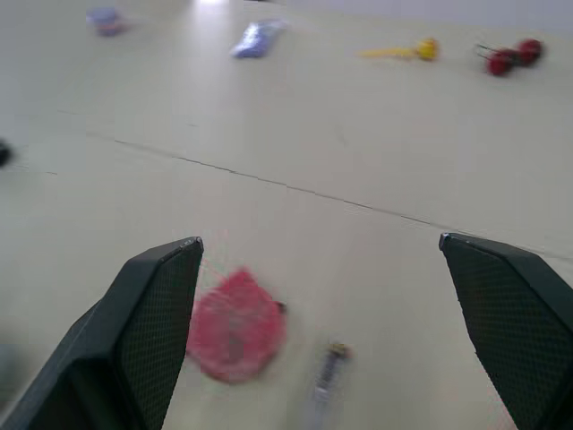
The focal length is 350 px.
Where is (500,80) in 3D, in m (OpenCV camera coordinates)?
(0.237, -0.150, 0.385)

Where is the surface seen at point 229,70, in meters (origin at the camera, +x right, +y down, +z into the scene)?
(-0.071, -0.183, 0.440)

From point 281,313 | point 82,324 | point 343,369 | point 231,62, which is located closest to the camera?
point 82,324

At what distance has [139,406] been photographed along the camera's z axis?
62mm

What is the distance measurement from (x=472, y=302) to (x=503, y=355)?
0.050 feet

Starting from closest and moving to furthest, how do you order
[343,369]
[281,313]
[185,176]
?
[343,369]
[281,313]
[185,176]

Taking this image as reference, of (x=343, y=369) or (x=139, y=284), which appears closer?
(x=139, y=284)

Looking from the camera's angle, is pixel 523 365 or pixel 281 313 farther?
pixel 281 313

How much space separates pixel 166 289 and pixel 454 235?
7.6 centimetres

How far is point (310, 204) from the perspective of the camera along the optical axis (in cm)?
27.9

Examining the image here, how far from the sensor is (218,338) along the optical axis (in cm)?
19.8

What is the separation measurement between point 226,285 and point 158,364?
15.0 centimetres

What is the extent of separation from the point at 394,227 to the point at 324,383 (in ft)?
0.401

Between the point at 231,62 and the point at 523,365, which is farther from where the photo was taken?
the point at 231,62

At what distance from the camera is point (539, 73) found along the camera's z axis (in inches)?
15.34

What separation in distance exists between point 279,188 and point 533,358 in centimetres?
24.0

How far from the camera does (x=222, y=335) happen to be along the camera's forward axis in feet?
0.654

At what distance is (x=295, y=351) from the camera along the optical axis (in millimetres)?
201

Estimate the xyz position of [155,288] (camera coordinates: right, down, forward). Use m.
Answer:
(-0.026, 0.014, 0.069)

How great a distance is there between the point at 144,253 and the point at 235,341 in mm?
132

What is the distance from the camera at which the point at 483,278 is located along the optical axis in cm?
8.1

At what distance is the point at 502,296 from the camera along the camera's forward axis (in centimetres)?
7.3

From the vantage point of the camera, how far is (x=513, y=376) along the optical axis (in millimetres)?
71
